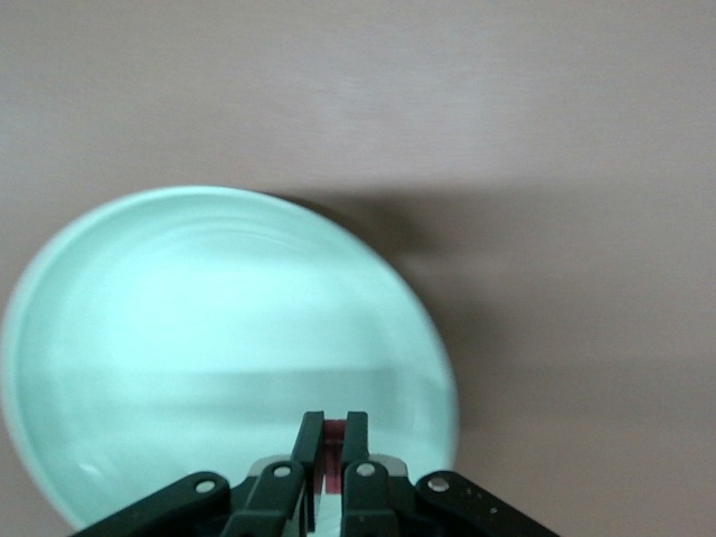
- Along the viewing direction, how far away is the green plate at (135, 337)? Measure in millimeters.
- Somewhere near 198 millimeters.
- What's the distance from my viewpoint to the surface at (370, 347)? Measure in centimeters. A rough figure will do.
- It's about 19 centimeters away.
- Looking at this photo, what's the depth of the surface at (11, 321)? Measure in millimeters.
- I'd estimate 181 millimeters.
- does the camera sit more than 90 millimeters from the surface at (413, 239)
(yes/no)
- Yes
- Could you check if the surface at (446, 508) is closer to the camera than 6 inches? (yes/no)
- Yes
